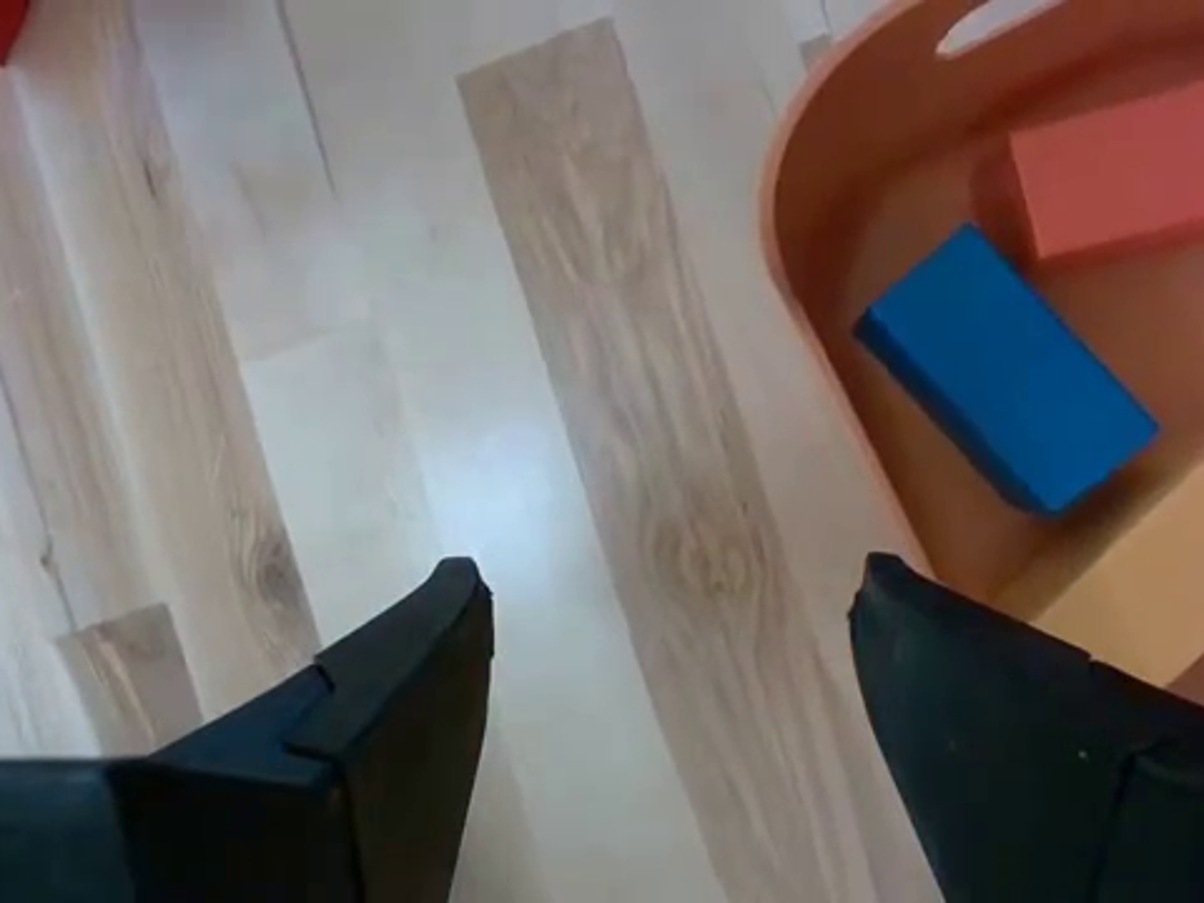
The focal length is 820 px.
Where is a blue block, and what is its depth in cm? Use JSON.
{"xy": [1014, 387], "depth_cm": 17.6}
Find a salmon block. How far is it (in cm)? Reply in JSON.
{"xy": [1202, 528], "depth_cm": 16.9}
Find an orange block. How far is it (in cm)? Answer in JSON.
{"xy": [1157, 171], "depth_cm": 17.1}
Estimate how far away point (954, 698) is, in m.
0.08
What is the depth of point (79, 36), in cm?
24.3
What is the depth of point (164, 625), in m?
0.24
